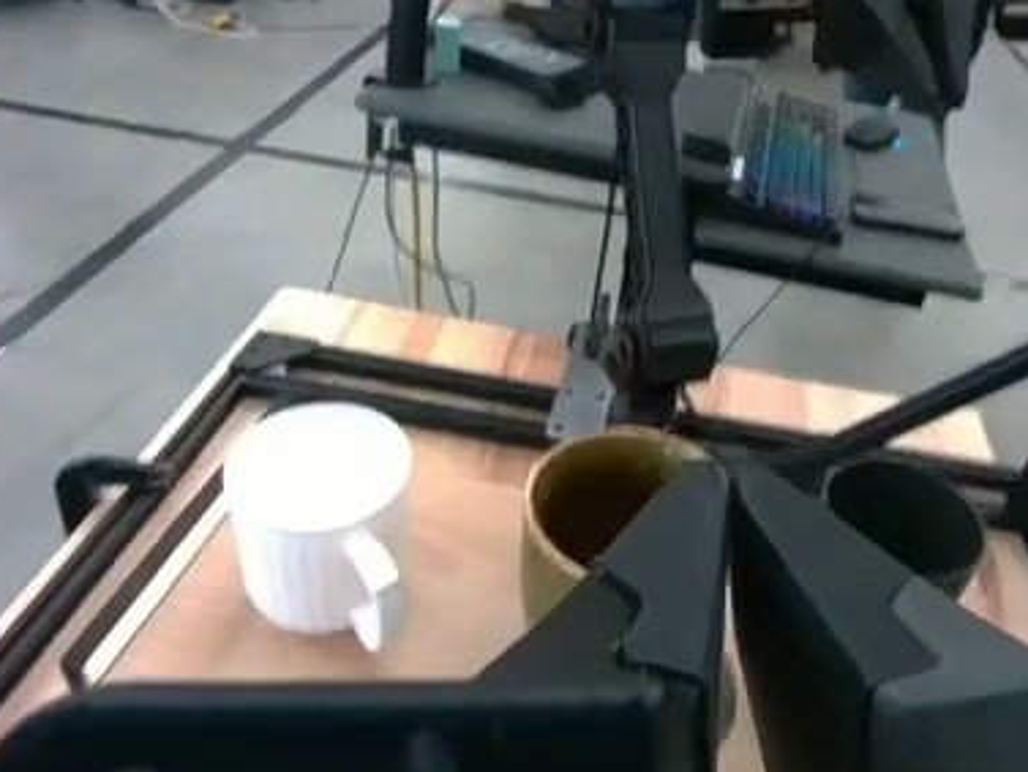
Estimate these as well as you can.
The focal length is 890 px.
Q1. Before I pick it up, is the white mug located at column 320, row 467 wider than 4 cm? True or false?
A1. True.

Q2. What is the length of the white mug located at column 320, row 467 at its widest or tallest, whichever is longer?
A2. 0.112 m.

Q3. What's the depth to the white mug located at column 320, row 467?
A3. 0.432 m.

